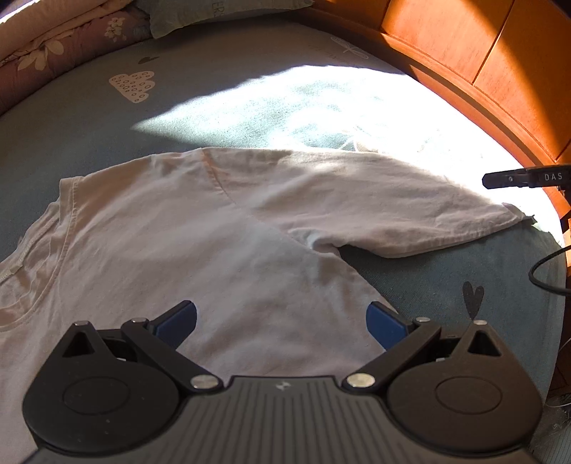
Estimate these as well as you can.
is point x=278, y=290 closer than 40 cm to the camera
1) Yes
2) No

1

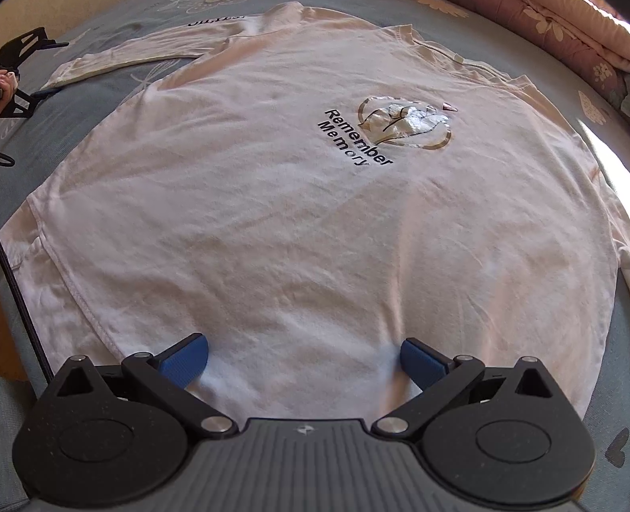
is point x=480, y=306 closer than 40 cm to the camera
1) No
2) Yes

2

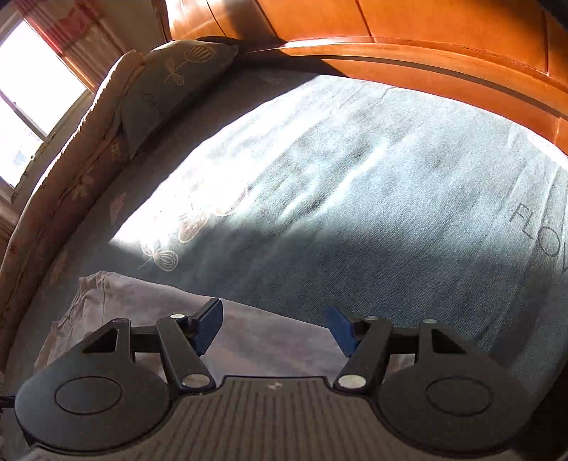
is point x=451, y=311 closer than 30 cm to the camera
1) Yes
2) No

1

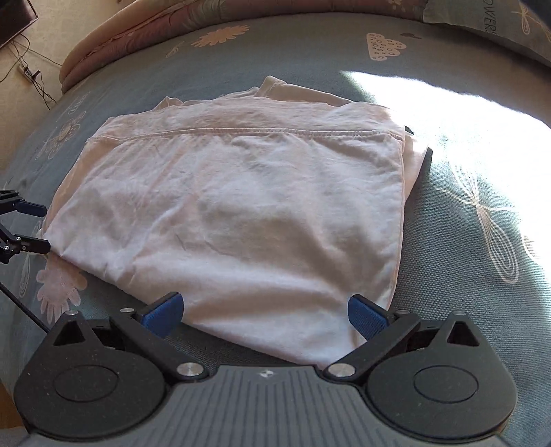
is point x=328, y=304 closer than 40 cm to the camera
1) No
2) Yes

2

